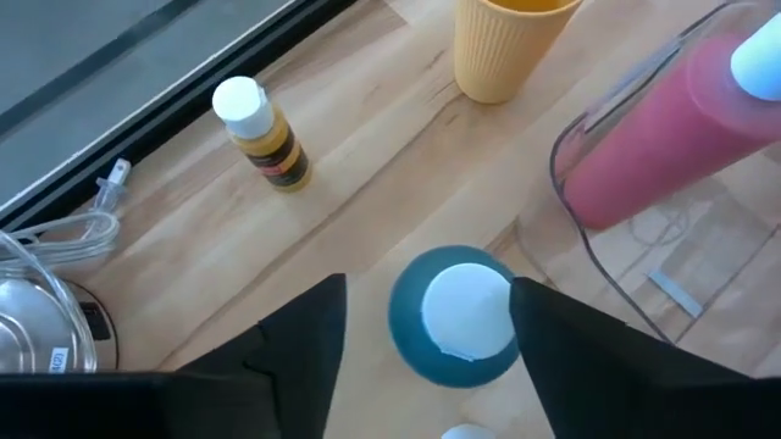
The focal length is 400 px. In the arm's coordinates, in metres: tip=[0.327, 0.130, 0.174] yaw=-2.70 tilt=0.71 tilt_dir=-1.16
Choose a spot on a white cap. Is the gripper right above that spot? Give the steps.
White cap: at (242, 107)
Going straight down, the gripper lands at: (405, 338)
Offset right in the image ≈ -0.087 m
Offset up in the image ≈ 0.106 m
Image right, in the arm's axes = (cos(yaw), sin(yaw)) = (cos(-2.70), sin(-2.70)) = (-0.904, -0.427)
Image up, in the arm's axes = (-sin(yaw), cos(yaw)) = (0.427, -0.904)
Move = offset right × image right + offset up × image up = -0.087 × (-0.904, -0.427) + 0.106 × (0.427, -0.904) = (0.124, -0.059) m
Goal = tip + move = (0.327, 0.130) + (0.124, -0.059) = (0.451, 0.071) m
Length of the move = √(0.124² + (-0.059)²) = 0.137 m
Lined up (within 0.02 m)? 0.137 ≥ 0.02, so no
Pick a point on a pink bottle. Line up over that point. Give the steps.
Pink bottle: at (703, 121)
Going straight down, the gripper lands at: (405, 338)
Offset right in the image ≈ 0.115 m
Offset up in the image ≈ 0.073 m
Image right, in the arm's axes = (cos(yaw), sin(yaw)) = (cos(-2.70), sin(-2.70)) = (-0.904, -0.427)
Image up, in the arm's axes = (-sin(yaw), cos(yaw)) = (0.427, -0.904)
Move = offset right × image right + offset up × image up = 0.115 × (-0.904, -0.427) + 0.073 × (0.427, -0.904) = (-0.073, -0.115) m
Goal = tip + move = (0.327, 0.130) + (-0.073, -0.115) = (0.254, 0.015) m
Length of the move = √((-0.073)² + (-0.115)²) = 0.136 m
Lined up before the move (within 0.02 m)? 0.136 ≥ 0.02, so no
